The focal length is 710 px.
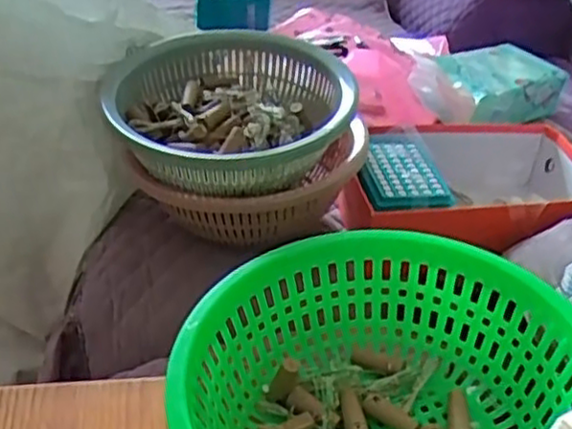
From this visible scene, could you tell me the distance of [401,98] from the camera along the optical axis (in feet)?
3.766

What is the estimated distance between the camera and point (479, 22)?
1431 mm

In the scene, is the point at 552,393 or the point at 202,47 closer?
the point at 552,393

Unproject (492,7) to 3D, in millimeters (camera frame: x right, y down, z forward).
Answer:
(410, -411, 1436)

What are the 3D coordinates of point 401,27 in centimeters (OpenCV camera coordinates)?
(24.9, -40.3, 155.0)

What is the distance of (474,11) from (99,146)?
36.35 inches

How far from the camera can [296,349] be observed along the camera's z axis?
678 mm

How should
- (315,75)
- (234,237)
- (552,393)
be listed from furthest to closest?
(315,75) → (234,237) → (552,393)

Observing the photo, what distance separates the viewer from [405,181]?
81.4 centimetres

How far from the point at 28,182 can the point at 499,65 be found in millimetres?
753

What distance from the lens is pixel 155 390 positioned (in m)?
0.544

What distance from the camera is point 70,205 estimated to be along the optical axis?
0.860 meters

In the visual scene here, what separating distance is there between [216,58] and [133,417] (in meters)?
0.504

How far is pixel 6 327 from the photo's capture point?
38.68 inches

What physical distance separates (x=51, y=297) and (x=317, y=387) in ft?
1.478

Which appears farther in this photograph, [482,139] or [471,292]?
[482,139]

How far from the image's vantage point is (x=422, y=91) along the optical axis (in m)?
1.117

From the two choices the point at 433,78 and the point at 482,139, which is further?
the point at 433,78

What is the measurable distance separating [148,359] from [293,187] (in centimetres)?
24.1

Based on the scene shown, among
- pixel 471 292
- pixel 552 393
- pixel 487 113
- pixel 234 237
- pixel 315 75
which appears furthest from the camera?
pixel 487 113

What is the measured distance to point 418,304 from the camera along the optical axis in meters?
0.668

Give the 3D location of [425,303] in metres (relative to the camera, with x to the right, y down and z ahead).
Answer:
(0.129, 0.082, 0.665)

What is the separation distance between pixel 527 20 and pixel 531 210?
80.0 cm
